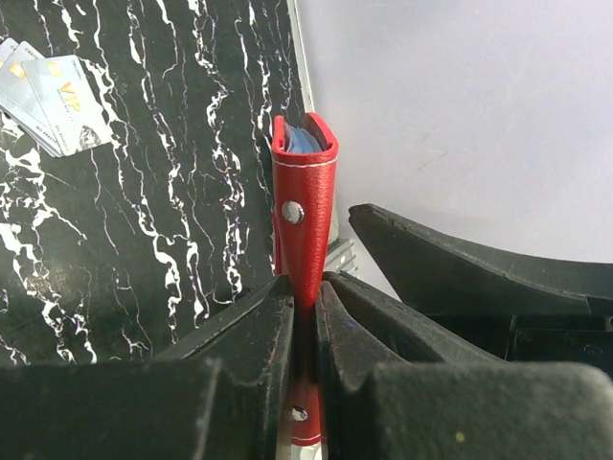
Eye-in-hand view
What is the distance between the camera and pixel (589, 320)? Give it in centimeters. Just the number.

16.8

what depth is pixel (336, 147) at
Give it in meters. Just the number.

0.108

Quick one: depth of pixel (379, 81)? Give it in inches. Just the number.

30.3

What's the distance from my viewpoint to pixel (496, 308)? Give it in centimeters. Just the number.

18.4

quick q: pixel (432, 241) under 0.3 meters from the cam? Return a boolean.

True

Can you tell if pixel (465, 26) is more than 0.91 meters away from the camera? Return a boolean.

False

